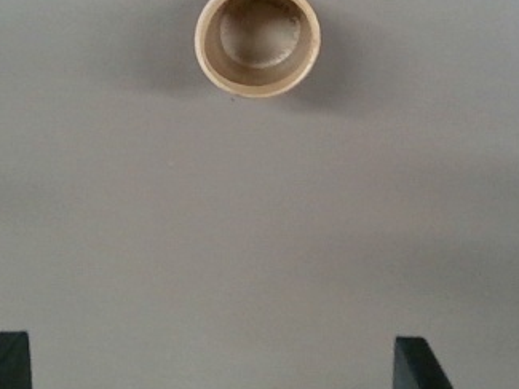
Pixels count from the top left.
Pointing the fingers straight at the tan cup calls for a shift of 13 millimeters to the right and 97 millimeters up.
Along where the gripper points, the separation between its tips and the tan cup is 377 millimeters.
